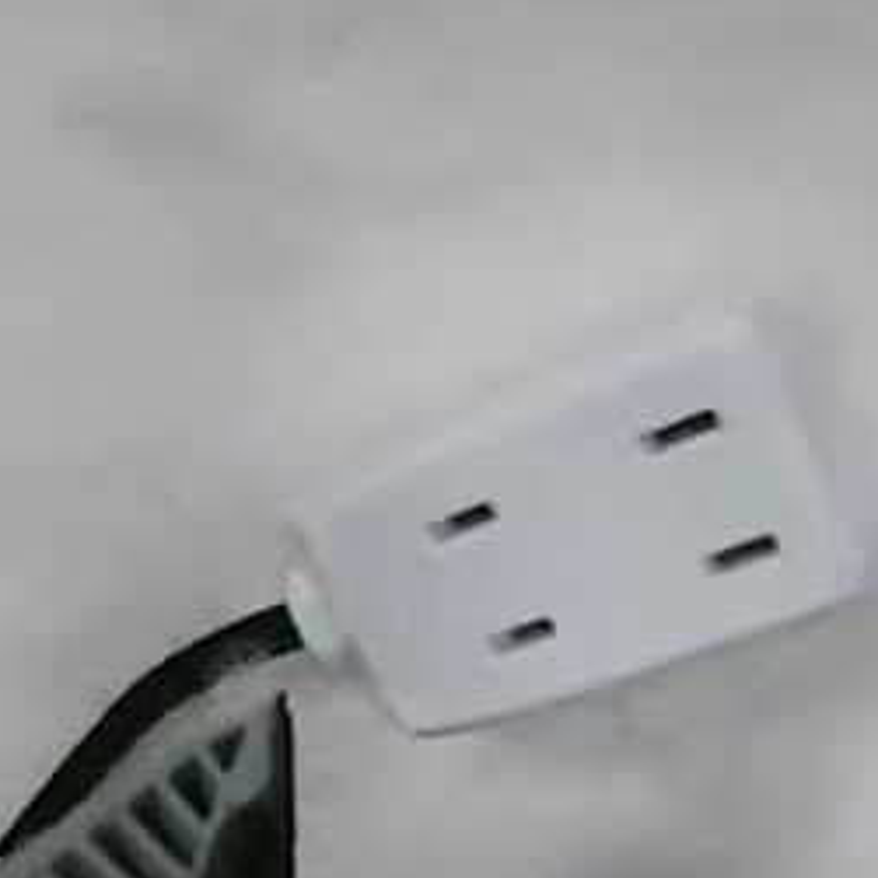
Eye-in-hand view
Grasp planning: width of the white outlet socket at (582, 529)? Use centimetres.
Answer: About 2.7 centimetres
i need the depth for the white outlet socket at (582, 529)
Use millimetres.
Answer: About 139 millimetres
